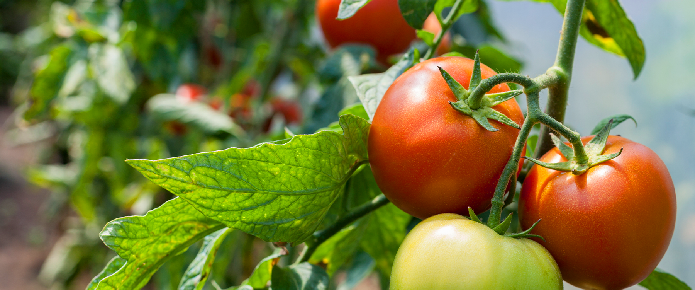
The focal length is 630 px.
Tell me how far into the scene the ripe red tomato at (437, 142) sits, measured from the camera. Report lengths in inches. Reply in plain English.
The camera is 11.0 inches from the ripe red tomato at (437, 142).
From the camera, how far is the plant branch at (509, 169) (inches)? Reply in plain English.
That's 10.8 inches.
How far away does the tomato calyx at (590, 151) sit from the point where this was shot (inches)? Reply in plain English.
I'd estimate 11.3 inches.
